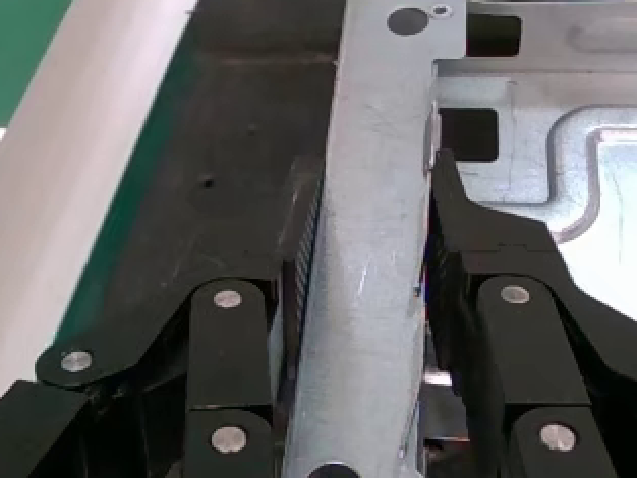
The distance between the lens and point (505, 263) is 12.9 centimetres.
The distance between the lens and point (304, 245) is 14.1 centimetres.
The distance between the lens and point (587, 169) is 19.1 centimetres.
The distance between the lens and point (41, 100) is 33.9 centimetres.
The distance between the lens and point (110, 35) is 34.3 centimetres.
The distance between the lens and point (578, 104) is 19.8 centimetres.
